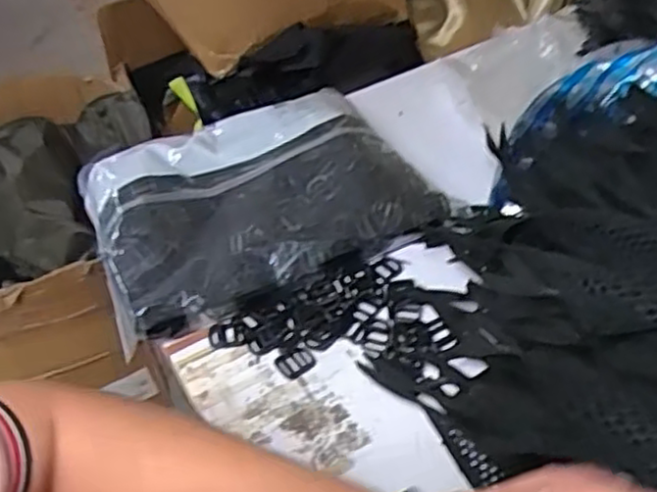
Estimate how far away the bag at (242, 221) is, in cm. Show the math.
Opposite edges: (118, 326), (450, 202)
Real size ~ 38.4 cm
Size in pixels = sqrt((450 - 118)**2 + (326 - 202)**2) = 354 px
Focal length ~ 700 px
Depth = focal length * real size / size in pixels = 700 * 38.4 / 354 = 75.9 cm
